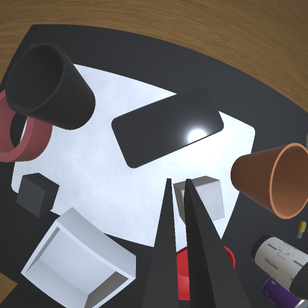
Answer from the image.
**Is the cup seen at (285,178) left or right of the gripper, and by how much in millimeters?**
right 156

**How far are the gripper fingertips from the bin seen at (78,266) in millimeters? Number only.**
226

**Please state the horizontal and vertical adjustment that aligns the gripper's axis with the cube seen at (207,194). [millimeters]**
right 39; down 50

